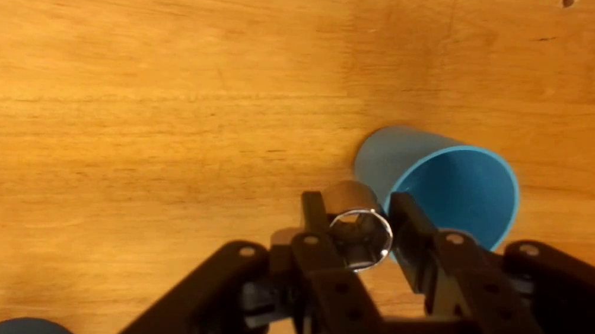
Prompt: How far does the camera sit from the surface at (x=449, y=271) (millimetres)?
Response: 110

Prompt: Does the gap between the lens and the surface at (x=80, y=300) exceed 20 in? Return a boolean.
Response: false

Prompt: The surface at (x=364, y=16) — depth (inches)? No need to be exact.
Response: 11

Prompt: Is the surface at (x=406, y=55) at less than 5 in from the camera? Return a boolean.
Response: false

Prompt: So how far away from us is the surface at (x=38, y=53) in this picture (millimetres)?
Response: 245

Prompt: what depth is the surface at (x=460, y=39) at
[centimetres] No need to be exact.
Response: 29

